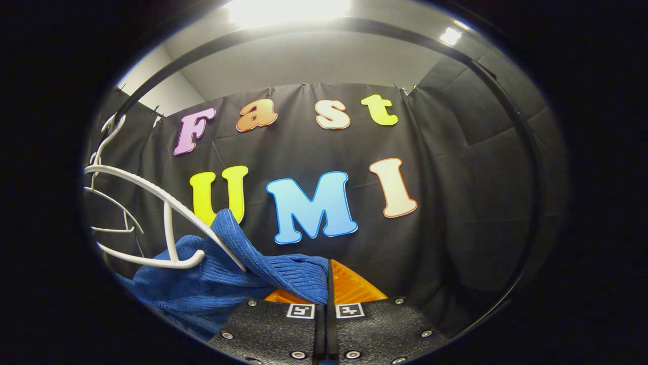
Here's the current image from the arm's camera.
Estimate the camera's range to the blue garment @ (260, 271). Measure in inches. approximately 3.9 inches
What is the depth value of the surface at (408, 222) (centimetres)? approximately 63.9 centimetres
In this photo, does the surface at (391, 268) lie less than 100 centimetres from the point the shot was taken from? yes
